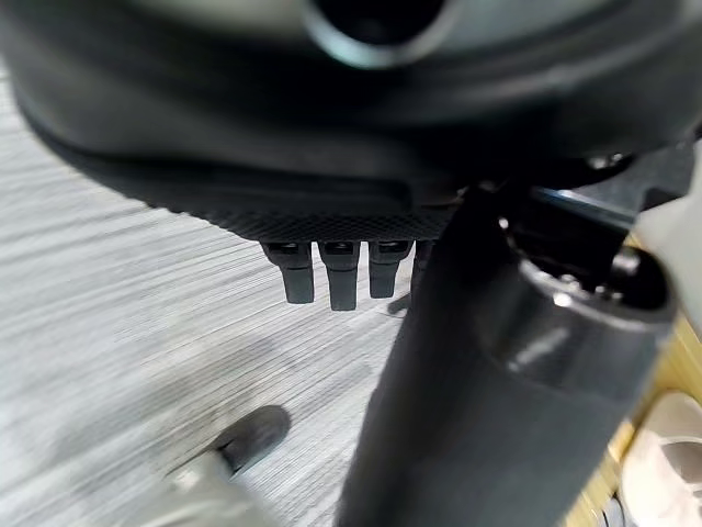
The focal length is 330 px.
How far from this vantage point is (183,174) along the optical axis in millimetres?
60

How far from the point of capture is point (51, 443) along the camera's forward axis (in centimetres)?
41.5

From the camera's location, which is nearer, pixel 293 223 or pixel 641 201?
pixel 641 201

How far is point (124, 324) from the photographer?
0.476m

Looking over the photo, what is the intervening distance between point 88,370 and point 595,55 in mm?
597

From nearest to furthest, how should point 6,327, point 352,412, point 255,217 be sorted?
point 255,217, point 6,327, point 352,412

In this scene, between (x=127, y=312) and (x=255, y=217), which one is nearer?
(x=255, y=217)

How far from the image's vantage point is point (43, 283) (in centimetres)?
44.7

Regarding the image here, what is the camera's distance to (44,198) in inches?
18.34

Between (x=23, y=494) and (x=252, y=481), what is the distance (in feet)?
0.906

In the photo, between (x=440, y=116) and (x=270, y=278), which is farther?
(x=270, y=278)

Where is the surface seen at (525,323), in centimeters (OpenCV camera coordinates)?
(2.3, 0.7, 4.7)

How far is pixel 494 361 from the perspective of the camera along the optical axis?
4.9cm

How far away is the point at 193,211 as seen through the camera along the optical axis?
0.072 m

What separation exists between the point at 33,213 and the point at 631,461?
0.947 metres

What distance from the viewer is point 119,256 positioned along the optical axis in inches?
19.34

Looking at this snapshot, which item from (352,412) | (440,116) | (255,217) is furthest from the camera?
(352,412)

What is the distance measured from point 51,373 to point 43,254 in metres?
0.164

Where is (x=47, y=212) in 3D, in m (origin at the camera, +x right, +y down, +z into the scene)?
(-0.455, -0.092, 0.464)

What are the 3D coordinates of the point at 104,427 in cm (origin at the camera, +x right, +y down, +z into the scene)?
(-35.4, 20.2, 44.1)

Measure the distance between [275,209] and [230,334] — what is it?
0.516 metres

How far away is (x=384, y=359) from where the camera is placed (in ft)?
2.116

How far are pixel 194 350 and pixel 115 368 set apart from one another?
99 mm
